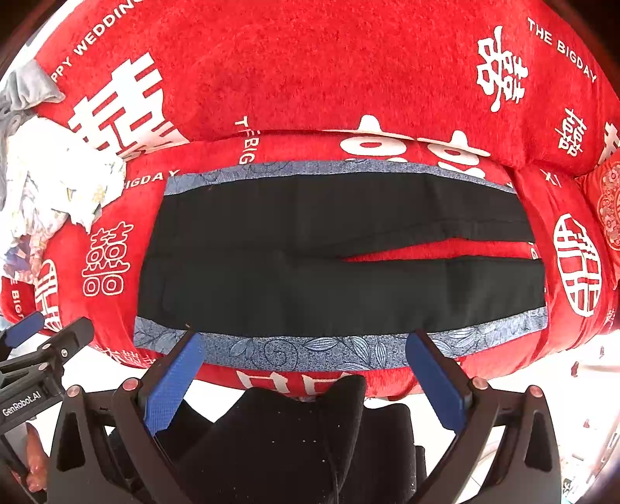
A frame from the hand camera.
The distance from the camera to pixel (407, 323) comes out to 0.312 meters.
Measured from the camera, the farther of pixel (224, 137) and pixel (186, 258) is pixel (224, 137).
Pixel (114, 274) lies at roughly 0.399 meters from the camera.
